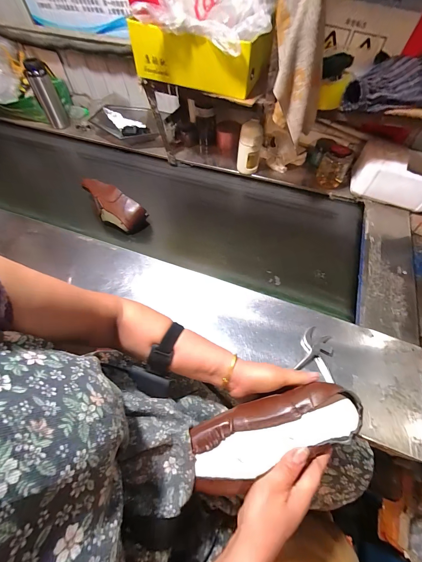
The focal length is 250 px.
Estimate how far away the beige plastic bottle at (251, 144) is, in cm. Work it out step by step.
Edge pixels: (254, 119), (245, 175)
Real span across the line of sight ≈ 19.5 cm
Span in the image = √((254 - 245)² + (175 - 119)²) = 57 px
Distance = focal length · real span / span in the image = 250 · 19.5 / 57 = 85.5 cm
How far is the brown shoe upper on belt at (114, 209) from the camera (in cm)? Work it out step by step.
Edge pixels: (81, 181), (145, 227)
Real span across the line of sight ≈ 24.2 cm
Span in the image = √((145 - 81)² + (227 - 181)²) = 79 px
Distance = focal length · real span / span in the image = 250 · 24.2 / 79 = 76.6 cm
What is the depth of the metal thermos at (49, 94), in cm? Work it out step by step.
Edge pixels: (29, 58), (62, 129)
Real span across the line of sight ≈ 30.9 cm
Span in the image = √((62 - 29)² + (129 - 58)²) = 78 px
Distance = focal length · real span / span in the image = 250 · 30.9 / 78 = 99.0 cm
